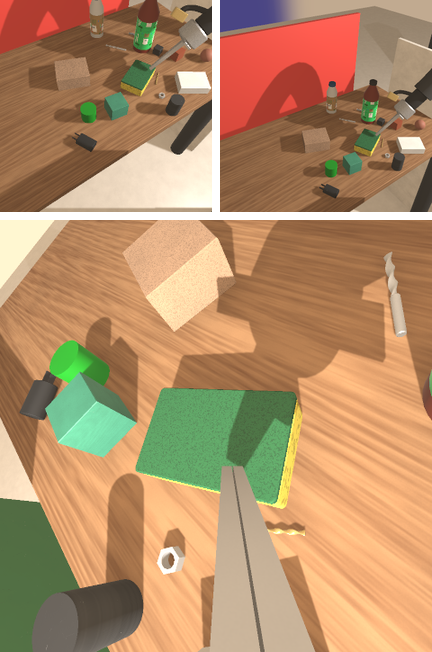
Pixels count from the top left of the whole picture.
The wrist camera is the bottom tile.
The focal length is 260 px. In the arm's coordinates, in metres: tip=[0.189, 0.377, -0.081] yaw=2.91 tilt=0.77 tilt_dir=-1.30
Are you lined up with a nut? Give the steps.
Nut: pixel (165, 559)
Where the gripper would land if it went straight down: (236, 474)
Gap right in the image ≈ -0.067 m
Gap up in the image ≈ -0.050 m
Image right, in the arm's axes = (cos(yaw), sin(yaw)) = (cos(2.91), sin(2.91)) = (-0.973, 0.230)
Image up, in the arm's axes = (-sin(yaw), cos(yaw)) = (-0.230, -0.973)
Move = gap right × image right + gap up × image up = -0.067 × (-0.973, 0.230) + (-0.050) × (-0.230, -0.973) = (0.077, 0.033) m
Target = tip + move = (0.189, 0.377) + (0.077, 0.033) = (0.266, 0.410) m
Distance to move = √(0.077² + 0.033²) = 0.084 m
Lined up (within 0.02 m)? 0.084 ≥ 0.02, so no
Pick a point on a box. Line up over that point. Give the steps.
Box: pixel (179, 269)
Where the gripper would land if it went straight down: (236, 474)
Gap right in the image ≈ -0.043 m
Gap up in the image ≈ 0.181 m
Image right, in the arm's axes = (cos(yaw), sin(yaw)) = (cos(2.91), sin(2.91)) = (-0.973, 0.230)
Image up, in the arm's axes = (-sin(yaw), cos(yaw)) = (-0.230, -0.973)
Move = gap right × image right + gap up × image up = -0.043 × (-0.973, 0.230) + 0.181 × (-0.230, -0.973) = (0.000, -0.186) m
Target = tip + move = (0.189, 0.377) + (0.000, -0.186) = (0.189, 0.191) m
Distance to move = √(0.000² + (-0.186)²) = 0.186 m
Lined up before the move (within 0.02 m)? 0.186 ≥ 0.02, so no
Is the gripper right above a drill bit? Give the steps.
Drill bit: pixel (395, 298)
Where the gripper would land if it went straight down: (236, 474)
Gap right in the image ≈ 0.109 m
Gap up in the image ≈ 0.117 m
Image right, in the arm's axes = (cos(yaw), sin(yaw)) = (cos(2.91), sin(2.91)) = (-0.973, 0.230)
Image up, in the arm's axes = (-sin(yaw), cos(yaw)) = (-0.230, -0.973)
Move = gap right × image right + gap up × image up = 0.109 × (-0.973, 0.230) + 0.117 × (-0.230, -0.973) = (-0.133, -0.089) m
Target = tip + move = (0.189, 0.377) + (-0.133, -0.089) = (0.056, 0.288) m
Distance to move = √((-0.133)² + (-0.089)²) = 0.160 m
Lined up (within 0.02 m)? 0.160 ≥ 0.02, so no
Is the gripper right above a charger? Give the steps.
Charger: pixel (40, 397)
Where the gripper would land if it went straight down: (236, 474)
Gap right in the image ≈ -0.248 m
Gap up in the image ≈ 0.117 m
Image right, in the arm's axes = (cos(yaw), sin(yaw)) = (cos(2.91), sin(2.91)) = (-0.973, 0.230)
Image up, in the arm's axes = (-sin(yaw), cos(yaw)) = (-0.230, -0.973)
Move = gap right × image right + gap up × image up = -0.248 × (-0.973, 0.230) + 0.117 × (-0.230, -0.973) = (0.214, -0.171) m
Target = tip + move = (0.189, 0.377) + (0.214, -0.171) = (0.403, 0.206) m
Distance to move = √(0.214² + (-0.171)²) = 0.274 m
Lined up (within 0.02 m)? 0.274 ≥ 0.02, so no
